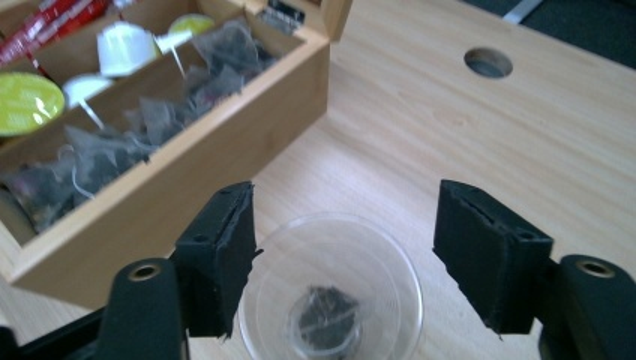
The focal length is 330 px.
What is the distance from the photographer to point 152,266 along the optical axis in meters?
0.066

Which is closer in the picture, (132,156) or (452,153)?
(132,156)

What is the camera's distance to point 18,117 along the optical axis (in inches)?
8.01

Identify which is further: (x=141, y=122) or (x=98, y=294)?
(x=141, y=122)

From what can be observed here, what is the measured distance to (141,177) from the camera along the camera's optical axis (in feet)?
0.570

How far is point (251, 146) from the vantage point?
0.235 m

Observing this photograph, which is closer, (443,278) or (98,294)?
(98,294)

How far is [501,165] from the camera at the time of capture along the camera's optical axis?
0.271m

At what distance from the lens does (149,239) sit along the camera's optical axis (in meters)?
0.203

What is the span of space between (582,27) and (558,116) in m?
1.606

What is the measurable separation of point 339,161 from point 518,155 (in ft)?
0.502

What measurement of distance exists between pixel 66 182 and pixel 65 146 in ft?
0.103

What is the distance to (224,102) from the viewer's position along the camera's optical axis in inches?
7.94

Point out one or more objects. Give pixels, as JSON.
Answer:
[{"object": "clear cup", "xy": [330, 288]}]

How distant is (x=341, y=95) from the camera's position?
1.021 ft

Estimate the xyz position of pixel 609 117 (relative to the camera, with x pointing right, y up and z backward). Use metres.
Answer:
(0.271, 0.058, -0.300)

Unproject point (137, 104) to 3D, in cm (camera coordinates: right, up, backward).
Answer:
(-12.8, 5.4, -23.0)

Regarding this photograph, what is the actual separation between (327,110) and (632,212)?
255 millimetres
